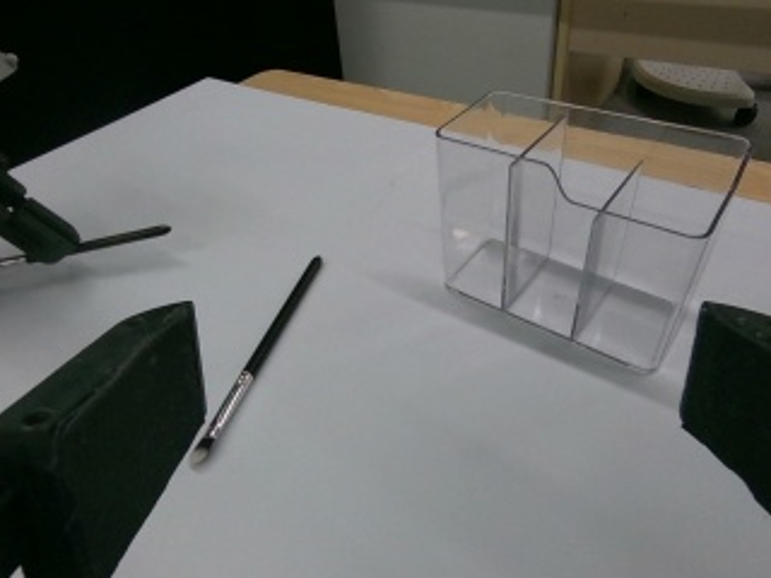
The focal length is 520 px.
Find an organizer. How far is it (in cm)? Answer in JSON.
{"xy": [603, 275], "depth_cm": 23.9}
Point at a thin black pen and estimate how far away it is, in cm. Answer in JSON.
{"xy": [268, 340], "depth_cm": 29.6}
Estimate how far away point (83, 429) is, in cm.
6.0
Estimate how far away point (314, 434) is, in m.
0.25
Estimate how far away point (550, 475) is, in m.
0.23
